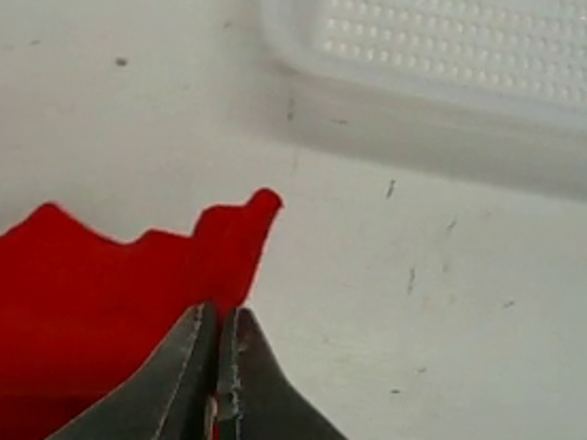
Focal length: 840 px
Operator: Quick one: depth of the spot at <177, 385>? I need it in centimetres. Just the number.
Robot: 10.2
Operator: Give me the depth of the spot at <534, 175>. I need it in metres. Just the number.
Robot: 0.550
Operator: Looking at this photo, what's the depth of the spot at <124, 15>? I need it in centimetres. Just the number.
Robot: 53.9
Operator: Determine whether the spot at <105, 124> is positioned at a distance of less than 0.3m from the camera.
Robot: Nope.
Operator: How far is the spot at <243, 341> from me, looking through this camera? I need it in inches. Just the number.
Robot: 4.8
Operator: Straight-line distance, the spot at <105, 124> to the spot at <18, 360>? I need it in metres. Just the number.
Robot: 0.161
